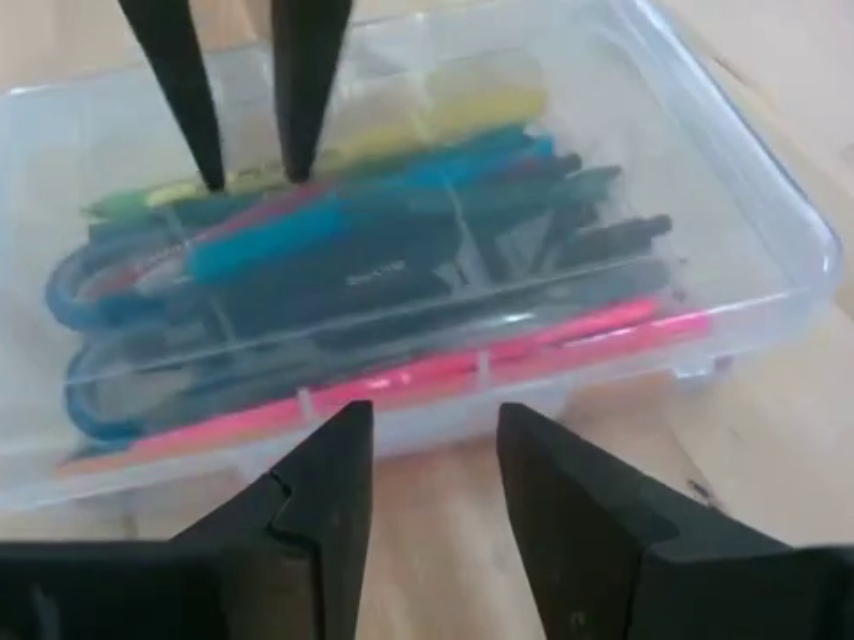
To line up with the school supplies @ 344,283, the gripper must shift left.
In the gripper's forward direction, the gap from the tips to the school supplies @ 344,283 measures 2.7 inches.
